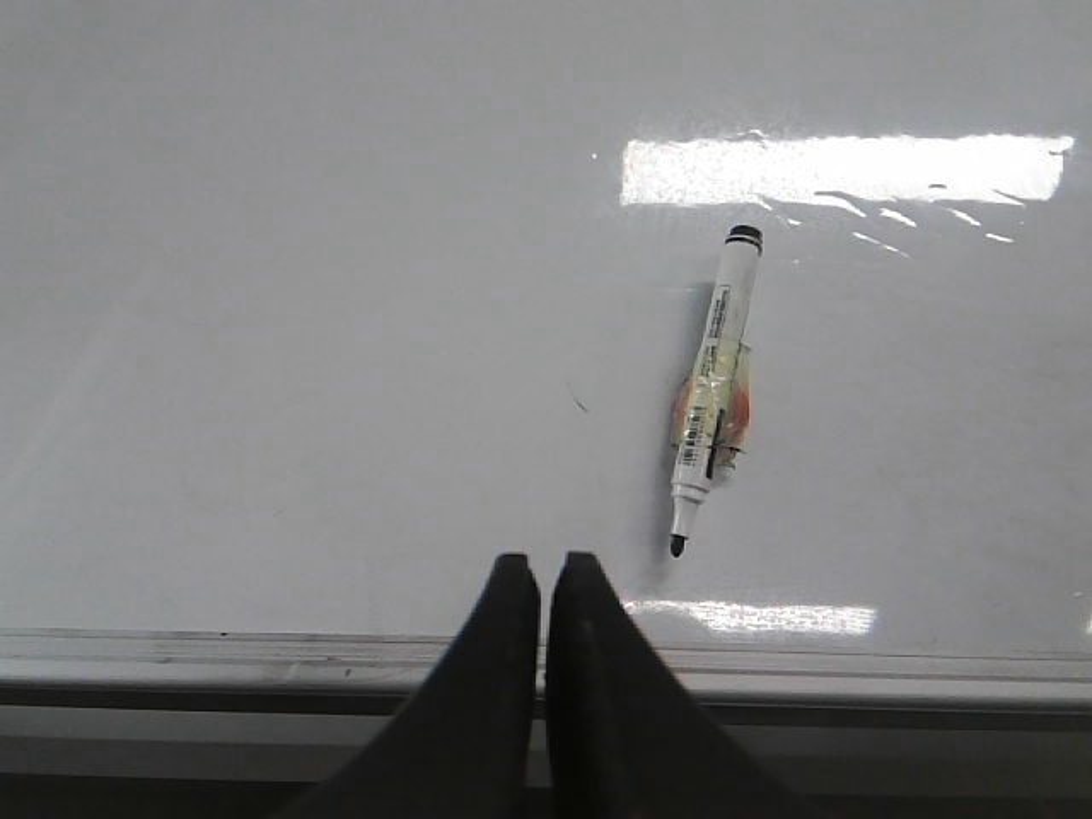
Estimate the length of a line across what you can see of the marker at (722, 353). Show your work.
Physical span ≈ 13.0 cm
Edge pixels: (687, 540), (747, 226)
Span in the image = √((747 - 687)² + (540 - 226)²) = 320 px
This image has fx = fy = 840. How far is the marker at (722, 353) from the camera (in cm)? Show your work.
Distance from the camera = focal length · physical span / span in the image = 840 · 13.0 / 320 = 34.1 cm
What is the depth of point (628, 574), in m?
0.33
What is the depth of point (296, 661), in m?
0.31
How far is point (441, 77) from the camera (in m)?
0.40
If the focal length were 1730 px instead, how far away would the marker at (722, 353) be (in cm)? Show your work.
Distance from the camera = focal length · physical span / span in the image = 1730 · 13.0 / 320 = 70.3 cm
